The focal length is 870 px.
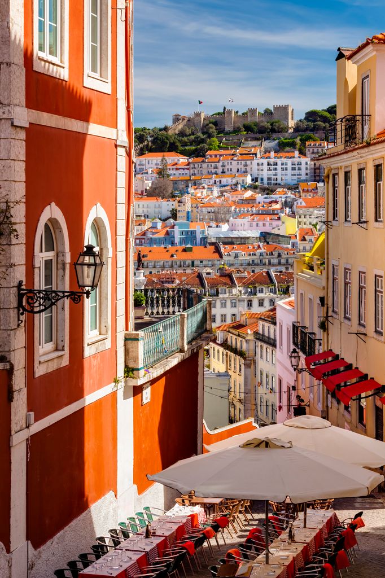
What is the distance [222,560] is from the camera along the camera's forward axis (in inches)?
351

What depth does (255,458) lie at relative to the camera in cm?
806

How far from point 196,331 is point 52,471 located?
596 centimetres

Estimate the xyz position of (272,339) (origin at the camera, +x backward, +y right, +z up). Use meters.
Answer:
(-47.91, 4.41, -2.77)

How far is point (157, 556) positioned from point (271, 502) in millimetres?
4209

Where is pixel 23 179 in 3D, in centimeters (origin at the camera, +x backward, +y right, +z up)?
(-768, -149, 97)

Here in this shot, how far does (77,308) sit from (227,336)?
5066 centimetres

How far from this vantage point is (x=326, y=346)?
20266 mm

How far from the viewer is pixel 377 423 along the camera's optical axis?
1612 centimetres

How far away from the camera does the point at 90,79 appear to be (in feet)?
30.8

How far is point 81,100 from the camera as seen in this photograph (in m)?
9.16

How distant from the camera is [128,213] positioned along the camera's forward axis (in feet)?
35.6

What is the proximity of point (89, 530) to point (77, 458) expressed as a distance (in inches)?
36.8

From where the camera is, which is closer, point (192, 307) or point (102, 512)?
point (102, 512)

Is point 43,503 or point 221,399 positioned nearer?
point 43,503

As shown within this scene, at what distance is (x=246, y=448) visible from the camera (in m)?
8.34

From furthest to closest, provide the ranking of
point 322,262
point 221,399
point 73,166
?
point 221,399 > point 322,262 > point 73,166

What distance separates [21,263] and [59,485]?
2354 mm

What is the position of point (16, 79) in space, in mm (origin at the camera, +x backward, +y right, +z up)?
(-7512, -1513, 1804)

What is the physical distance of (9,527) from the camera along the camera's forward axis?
7422 millimetres

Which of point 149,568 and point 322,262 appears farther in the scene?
point 322,262

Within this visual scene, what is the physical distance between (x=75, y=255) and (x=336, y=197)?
11.3 m

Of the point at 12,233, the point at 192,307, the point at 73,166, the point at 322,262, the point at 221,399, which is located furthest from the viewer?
the point at 221,399
